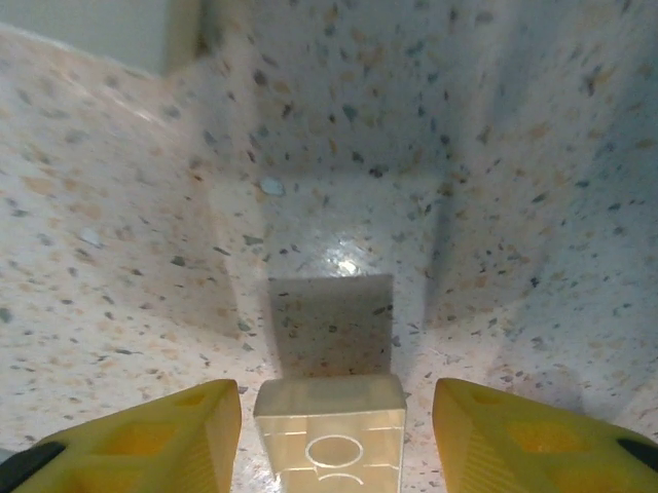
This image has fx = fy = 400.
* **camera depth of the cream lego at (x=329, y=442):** 91 mm
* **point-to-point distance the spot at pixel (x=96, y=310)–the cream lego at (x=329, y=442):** 64 mm
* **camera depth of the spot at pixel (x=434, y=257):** 89 mm
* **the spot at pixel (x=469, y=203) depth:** 82 mm
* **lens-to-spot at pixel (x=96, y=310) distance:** 97 mm
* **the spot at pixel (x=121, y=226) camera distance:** 84 mm
